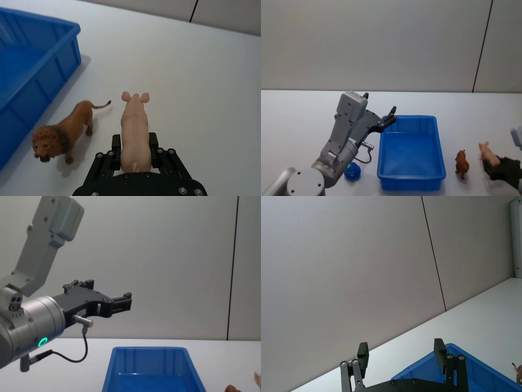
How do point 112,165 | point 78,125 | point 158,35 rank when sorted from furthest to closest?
point 158,35
point 78,125
point 112,165

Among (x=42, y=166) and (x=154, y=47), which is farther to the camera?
(x=154, y=47)

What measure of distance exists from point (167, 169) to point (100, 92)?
6.98 inches

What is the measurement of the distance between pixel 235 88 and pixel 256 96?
35mm

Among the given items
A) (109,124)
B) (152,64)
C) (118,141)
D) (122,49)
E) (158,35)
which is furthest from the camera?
(158,35)

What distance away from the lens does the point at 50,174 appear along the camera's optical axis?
7.54 inches

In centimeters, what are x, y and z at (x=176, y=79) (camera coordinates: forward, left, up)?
(29.6, -8.7, 3.5)

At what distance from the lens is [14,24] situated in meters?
0.291

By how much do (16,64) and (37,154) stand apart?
9.04 inches

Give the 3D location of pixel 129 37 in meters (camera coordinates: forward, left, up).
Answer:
(0.373, 0.001, 0.141)

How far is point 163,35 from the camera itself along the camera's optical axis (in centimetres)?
38.2

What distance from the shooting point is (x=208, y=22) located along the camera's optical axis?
0.430m

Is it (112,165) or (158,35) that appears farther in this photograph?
(158,35)

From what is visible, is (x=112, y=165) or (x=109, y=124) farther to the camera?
(x=109, y=124)

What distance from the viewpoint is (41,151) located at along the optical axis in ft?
0.460

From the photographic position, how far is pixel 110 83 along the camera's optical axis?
28.4cm

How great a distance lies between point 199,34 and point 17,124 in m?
0.409

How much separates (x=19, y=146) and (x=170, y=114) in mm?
215

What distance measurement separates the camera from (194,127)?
238 mm

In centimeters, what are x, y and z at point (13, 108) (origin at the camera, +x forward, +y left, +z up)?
(18.2, 13.2, -1.2)

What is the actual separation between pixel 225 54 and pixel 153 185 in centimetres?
34.5

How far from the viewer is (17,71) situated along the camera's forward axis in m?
0.283

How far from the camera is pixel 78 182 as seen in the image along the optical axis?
0.187 m
